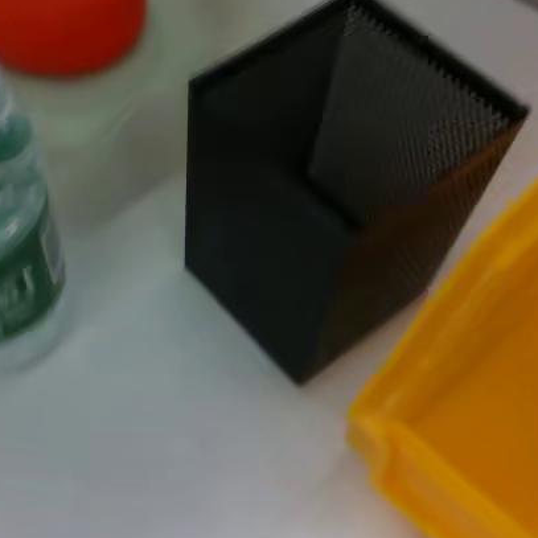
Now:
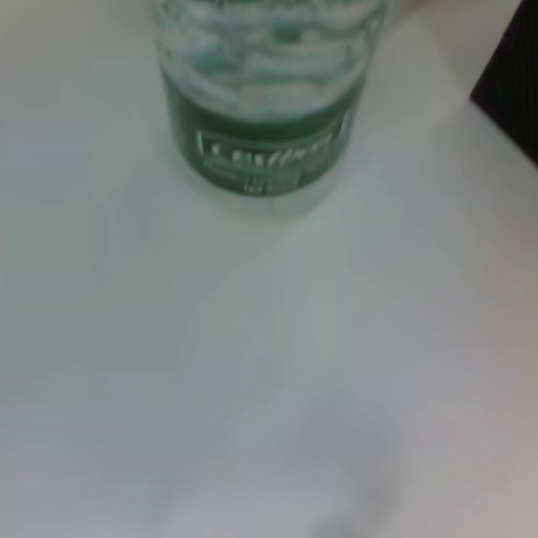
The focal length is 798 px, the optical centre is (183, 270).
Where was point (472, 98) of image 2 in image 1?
[186, 266]
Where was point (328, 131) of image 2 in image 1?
[11, 285]
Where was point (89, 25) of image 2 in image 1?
out of view
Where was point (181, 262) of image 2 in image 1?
out of view
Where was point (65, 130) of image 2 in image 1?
out of view
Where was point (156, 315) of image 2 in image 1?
out of view
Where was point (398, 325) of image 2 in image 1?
[111, 466]
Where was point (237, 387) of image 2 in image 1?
out of view
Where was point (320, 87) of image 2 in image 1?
out of view
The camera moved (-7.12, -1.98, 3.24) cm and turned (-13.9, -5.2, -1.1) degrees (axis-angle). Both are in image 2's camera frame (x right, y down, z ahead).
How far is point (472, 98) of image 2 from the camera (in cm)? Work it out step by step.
In image 1: (186, 266)
Lens distortion: small
Corrected for the turn = (186, 266) rotated by (13.9, 5.2, 1.1) degrees = (262, 68)
Disparity in x = 262 - 472 = -210 px
Pixels from centre = 262 - 183 = 79 px
Depth = (focal length · move right - pixels from centre · move ahead) / disparity = (798 · (-7.12) - 79 · 3.24) / (-210) = (-5681.76 - 255.96) / (-210) = -5937.72 / (-210) = 28.3 cm
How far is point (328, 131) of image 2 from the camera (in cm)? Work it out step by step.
In image 1: (11, 285)
Lens distortion: small
Corrected for the turn = (11, 285) rotated by (13.9, 5.2, 1.1) degrees = (84, 87)
Disparity in x = 84 - 328 = -244 px
Pixels from centre = 84 - 183 = -99 px
Depth = (focal length · move right - pixels from centre · move ahead) / disparity = (798 · (-7.12) - (-99) · 3.24) / (-244) = (-5681.76 - (-320.76)) / (-244) = -5361 / (-244) = 22.0 cm
